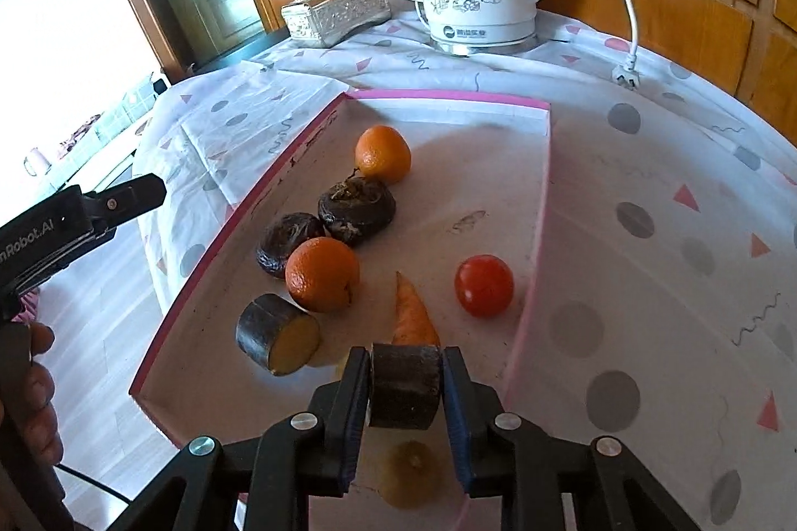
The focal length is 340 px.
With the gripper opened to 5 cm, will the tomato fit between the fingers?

yes

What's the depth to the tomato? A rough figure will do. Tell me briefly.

Measured from the camera, the tomato is 15 cm away.

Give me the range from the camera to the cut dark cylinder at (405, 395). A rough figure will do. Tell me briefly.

The z-distance from the camera to the cut dark cylinder at (405, 395) is 11 cm.

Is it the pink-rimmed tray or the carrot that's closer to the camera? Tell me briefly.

Of the pink-rimmed tray and the carrot, the camera is closer to the carrot.

